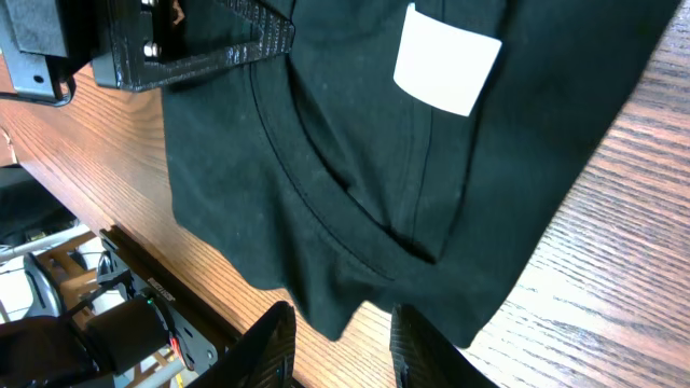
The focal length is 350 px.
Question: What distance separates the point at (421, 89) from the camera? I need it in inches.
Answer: I'd estimate 5.9 in.

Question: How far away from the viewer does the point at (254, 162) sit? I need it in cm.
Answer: 23.0 cm, roughly.

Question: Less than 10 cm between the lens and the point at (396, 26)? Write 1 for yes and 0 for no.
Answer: 0

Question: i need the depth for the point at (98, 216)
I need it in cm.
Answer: 49.0 cm from the camera.

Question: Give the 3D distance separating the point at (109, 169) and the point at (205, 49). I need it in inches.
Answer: I'd say 11.5 in.

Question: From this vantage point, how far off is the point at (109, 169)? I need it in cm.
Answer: 41.5 cm or so.

